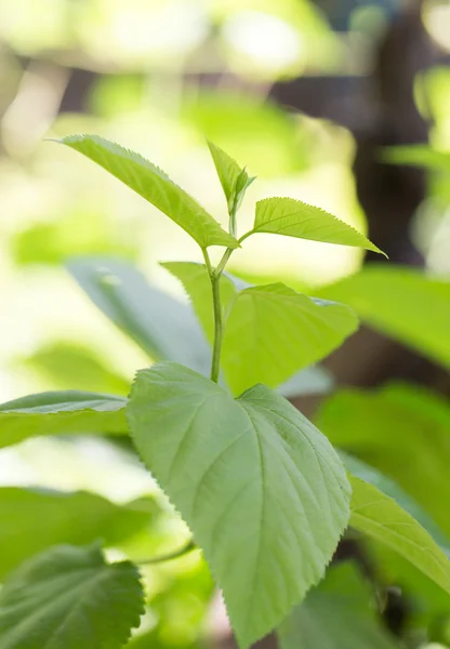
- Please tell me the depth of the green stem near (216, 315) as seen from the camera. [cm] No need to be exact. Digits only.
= 46
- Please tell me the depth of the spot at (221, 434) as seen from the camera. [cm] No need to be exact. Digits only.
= 40
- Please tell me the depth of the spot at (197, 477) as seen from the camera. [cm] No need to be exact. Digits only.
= 38
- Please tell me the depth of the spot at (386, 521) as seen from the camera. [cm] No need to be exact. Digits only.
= 45
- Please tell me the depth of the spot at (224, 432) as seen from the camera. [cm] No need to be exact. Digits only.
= 40
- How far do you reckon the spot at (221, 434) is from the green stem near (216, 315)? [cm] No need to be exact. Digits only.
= 8
